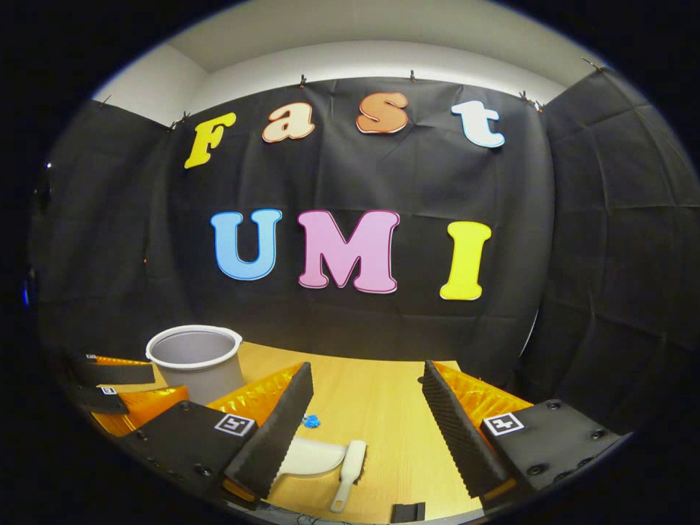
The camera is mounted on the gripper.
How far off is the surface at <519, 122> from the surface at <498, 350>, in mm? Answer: 1297 millimetres
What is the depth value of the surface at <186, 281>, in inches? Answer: 33.9 inches
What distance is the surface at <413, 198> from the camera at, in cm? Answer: 74.3 centimetres
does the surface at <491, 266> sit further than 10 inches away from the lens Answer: yes
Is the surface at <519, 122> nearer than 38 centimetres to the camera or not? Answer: no
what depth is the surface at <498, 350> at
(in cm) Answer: 76.5 centimetres
